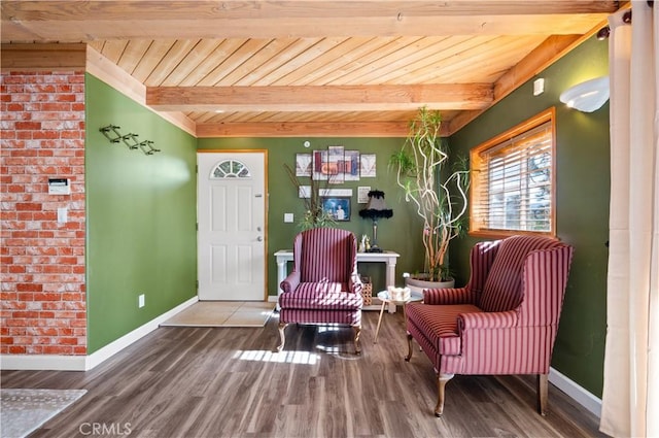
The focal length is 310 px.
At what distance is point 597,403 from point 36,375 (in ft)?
12.5

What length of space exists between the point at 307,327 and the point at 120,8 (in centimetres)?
304

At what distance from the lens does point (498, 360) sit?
74.2 inches

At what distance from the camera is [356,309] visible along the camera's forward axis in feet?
9.14

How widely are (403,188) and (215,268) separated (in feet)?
9.38

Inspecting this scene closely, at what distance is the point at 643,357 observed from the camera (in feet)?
4.96

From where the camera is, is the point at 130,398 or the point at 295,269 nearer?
the point at 130,398

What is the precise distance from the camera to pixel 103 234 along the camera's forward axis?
8.63 feet

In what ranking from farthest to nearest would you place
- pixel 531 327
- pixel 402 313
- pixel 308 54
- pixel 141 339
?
pixel 402 313, pixel 141 339, pixel 308 54, pixel 531 327

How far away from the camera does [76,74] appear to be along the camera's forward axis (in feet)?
8.00

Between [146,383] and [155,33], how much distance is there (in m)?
2.39

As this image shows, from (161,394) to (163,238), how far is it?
190 centimetres

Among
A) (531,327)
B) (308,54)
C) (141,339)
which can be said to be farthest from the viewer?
(141,339)

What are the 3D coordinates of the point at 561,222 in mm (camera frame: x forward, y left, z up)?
(2199, -1625, -22)

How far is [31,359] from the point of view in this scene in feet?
8.03

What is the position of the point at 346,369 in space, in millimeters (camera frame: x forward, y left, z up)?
(2463, -133, -1178)

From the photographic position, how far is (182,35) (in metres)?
2.05

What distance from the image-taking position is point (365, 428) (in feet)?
5.80

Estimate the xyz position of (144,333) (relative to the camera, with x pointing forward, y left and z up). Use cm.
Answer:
(317, 186, -115)

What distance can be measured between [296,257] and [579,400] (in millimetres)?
2471

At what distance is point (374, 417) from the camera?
6.10 ft

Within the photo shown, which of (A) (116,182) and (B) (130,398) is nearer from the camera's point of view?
(B) (130,398)

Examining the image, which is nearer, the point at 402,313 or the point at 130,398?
the point at 130,398
